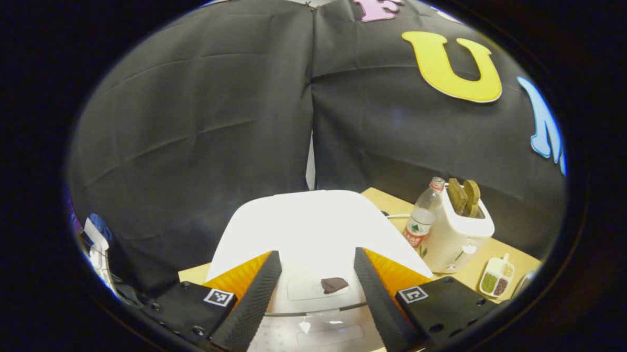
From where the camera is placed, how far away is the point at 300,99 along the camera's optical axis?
53.7 cm

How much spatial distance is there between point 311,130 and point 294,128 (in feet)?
0.279

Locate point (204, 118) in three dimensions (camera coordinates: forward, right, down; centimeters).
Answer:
(39.4, -32.4, -19.7)

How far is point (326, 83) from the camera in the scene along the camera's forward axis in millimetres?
505

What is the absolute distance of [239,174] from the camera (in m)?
0.510

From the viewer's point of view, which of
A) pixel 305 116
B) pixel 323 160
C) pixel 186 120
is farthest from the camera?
pixel 323 160

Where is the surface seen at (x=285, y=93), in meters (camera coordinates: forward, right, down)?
(0.500, -0.095, -0.318)

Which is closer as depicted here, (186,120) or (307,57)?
(186,120)

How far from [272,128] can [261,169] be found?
0.531ft

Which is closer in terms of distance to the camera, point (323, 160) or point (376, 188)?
point (376, 188)

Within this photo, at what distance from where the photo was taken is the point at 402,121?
0.382 m

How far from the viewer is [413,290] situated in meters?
0.058

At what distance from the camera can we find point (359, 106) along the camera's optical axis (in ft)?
1.511

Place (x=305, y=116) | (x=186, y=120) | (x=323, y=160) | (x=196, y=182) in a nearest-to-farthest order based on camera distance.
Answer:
(x=186, y=120)
(x=196, y=182)
(x=305, y=116)
(x=323, y=160)

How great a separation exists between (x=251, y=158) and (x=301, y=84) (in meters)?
0.345

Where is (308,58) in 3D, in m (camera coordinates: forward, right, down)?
(0.485, -0.023, -0.510)

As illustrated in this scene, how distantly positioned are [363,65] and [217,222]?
75.9 cm

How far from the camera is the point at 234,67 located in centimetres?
37.8

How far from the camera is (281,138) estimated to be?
1.799 feet

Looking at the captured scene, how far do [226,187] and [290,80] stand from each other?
46.7 centimetres

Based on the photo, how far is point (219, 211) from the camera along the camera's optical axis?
19.62 inches

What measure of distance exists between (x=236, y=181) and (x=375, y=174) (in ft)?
1.479
